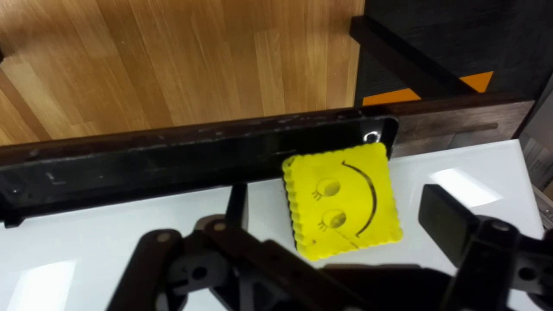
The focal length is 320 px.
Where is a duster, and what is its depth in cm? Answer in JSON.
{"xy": [343, 205], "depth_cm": 15.3}
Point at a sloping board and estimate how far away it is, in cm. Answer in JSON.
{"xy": [99, 228], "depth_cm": 16.3}
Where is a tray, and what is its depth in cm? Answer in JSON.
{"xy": [143, 175], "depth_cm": 15.9}
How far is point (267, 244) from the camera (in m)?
0.097
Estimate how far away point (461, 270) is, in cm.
8.6
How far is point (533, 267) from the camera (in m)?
0.112
